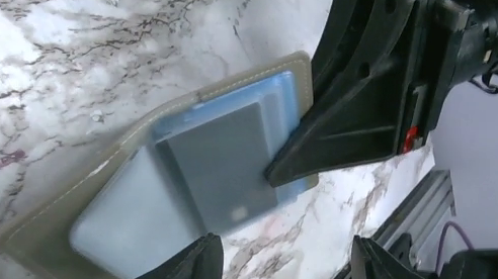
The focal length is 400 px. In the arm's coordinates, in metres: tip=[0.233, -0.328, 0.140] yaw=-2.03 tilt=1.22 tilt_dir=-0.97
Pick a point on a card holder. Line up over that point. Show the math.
Card holder: at (53, 226)
Where the gripper would land: (159, 241)
Gap right in the picture ~ -0.050 m
Gap up in the picture ~ 0.008 m
Picture right, in the arm's axes = (cos(yaw), sin(yaw)) = (cos(-2.03), sin(-2.03)) = (-0.443, -0.896)
Picture up, in the arm's axes = (-sin(yaw), cos(yaw)) = (0.896, -0.443)
Move = gap right * picture right + gap up * picture up = -0.050 * (-0.443, -0.896) + 0.008 * (0.896, -0.443) = (0.029, 0.041) m
New position = tip + move = (0.233, -0.328) + (0.029, 0.041) = (0.262, -0.287) m
Distance to move = sqrt(0.029**2 + 0.041**2) = 0.050 m
Lined up before moving (within 0.02 m)? 0.050 >= 0.02, so no
